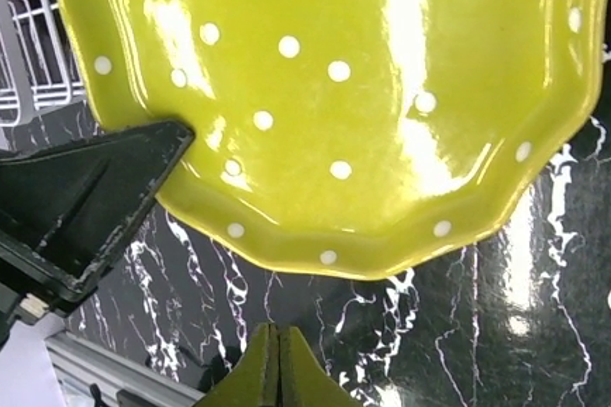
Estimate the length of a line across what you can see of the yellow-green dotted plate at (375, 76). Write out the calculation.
Real size ≈ 18.6 cm
Edges: (90, 98), (596, 98)
Apparent size = 596 - 90 = 506 px
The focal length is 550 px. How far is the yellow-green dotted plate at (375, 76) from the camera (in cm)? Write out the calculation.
Depth = focal length × real size / apparent size = 550 × 18.6 / 506 = 20.2 cm
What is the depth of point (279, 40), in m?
0.205
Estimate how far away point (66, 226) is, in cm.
23.1
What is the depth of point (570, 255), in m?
0.264
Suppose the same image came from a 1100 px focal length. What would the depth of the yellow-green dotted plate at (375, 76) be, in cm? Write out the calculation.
Depth = focal length × real size / apparent size = 1100 × 18.6 / 506 = 40.4 cm
